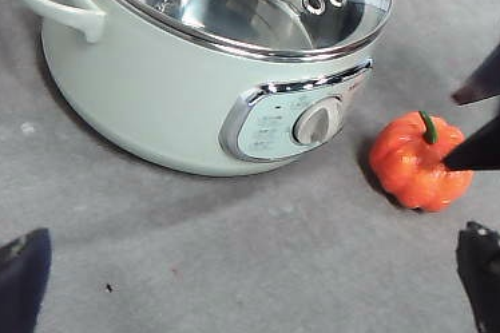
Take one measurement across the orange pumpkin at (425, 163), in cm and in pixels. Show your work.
Actual size ≈ 7.7 cm
Edge pixels: (387, 125), (457, 195)
Apparent size = √((457 − 387)² + (195 − 125)²) = 99 px
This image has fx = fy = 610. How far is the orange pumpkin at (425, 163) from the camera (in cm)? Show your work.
Depth = focal length × actual size ÷ apparent size = 610 × 7.7 ÷ 99 = 47.4 cm
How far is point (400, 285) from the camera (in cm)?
44.6
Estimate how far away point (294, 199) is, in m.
0.469
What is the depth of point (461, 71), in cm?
65.9
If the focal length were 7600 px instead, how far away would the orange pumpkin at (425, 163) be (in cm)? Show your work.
Depth = focal length × actual size ÷ apparent size = 7600 × 7.7 ÷ 99 = 591.1 cm
